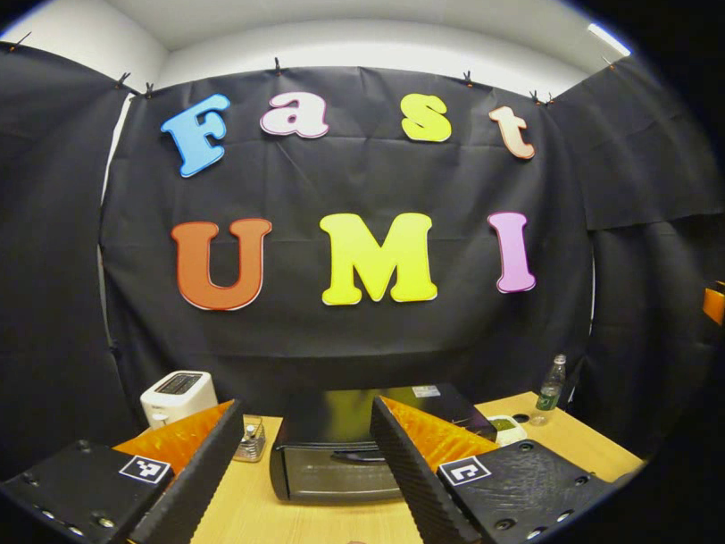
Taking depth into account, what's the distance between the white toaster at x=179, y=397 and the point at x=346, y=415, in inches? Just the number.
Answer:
13.0
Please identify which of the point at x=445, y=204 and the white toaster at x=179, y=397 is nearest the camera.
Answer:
white toaster at x=179, y=397
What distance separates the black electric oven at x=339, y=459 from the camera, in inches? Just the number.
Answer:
11.2
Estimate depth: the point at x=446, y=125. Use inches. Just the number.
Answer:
32.4
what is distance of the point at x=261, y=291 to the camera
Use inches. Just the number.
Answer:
28.2
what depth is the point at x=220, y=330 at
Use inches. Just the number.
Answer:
27.4
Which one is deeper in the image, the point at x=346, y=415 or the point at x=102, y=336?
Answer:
point at x=102, y=336
